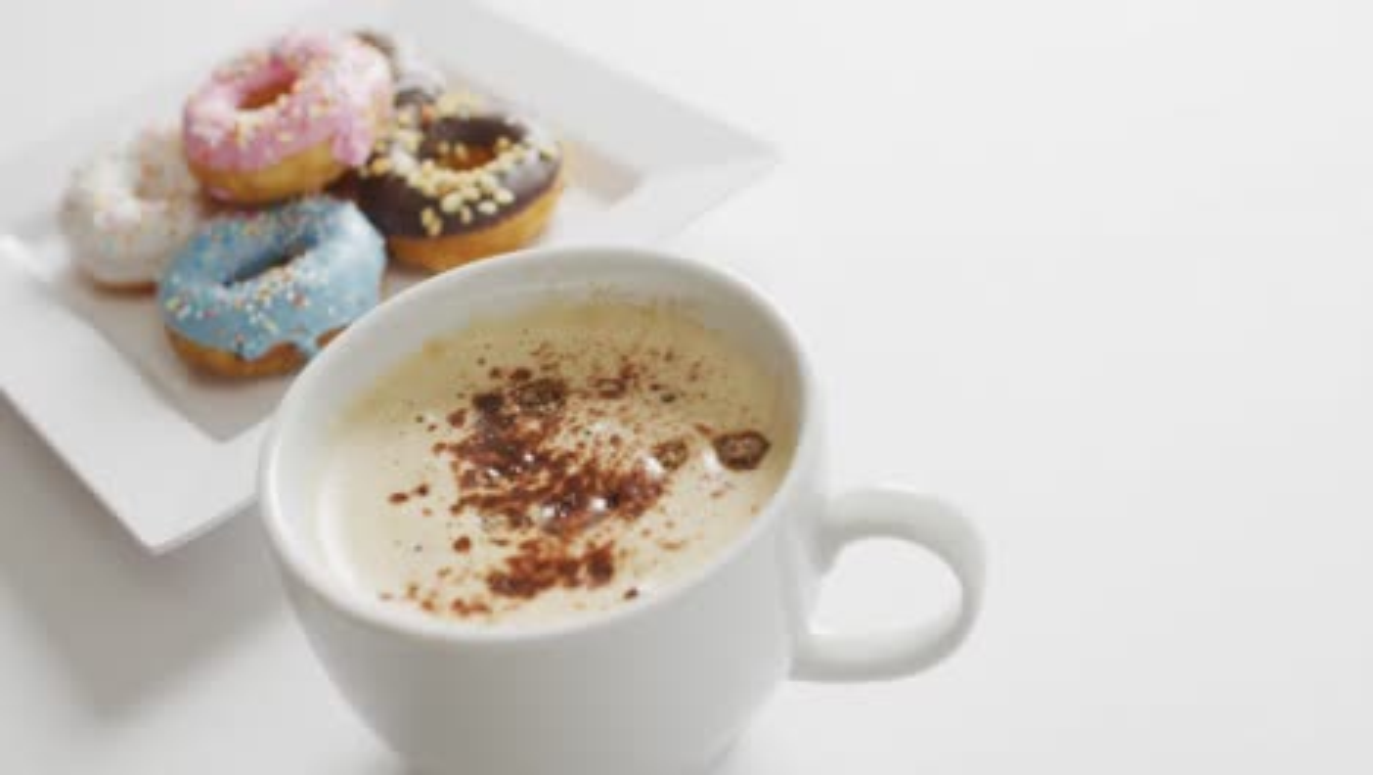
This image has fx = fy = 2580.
Q: How much is the width of the chocolate frosted donut at (459,183)? Answer in mm.
A: Somewhere near 59 mm.
Q: How long would the cup rim at (558,626) be if I held it up to a ruler? Answer in mm.
A: Roughly 114 mm at its longest.
Q: Calculate the distance from the cup rim at (558,626) to the chocolate frosted donut at (459,183). Answer in mm.
A: Somewhere around 269 mm.
Q: longest dimension the pink frosted donut at (286,118)
Answer in mm.
A: close to 65 mm
Q: How far from the camera would you say the pink frosted donut at (286,118) is? Answer in mm.
A: It's roughly 751 mm from the lens.
Q: Longest side of the blue frosted donut at (271,286) — how long? Answer in mm.
A: I'd say 64 mm.
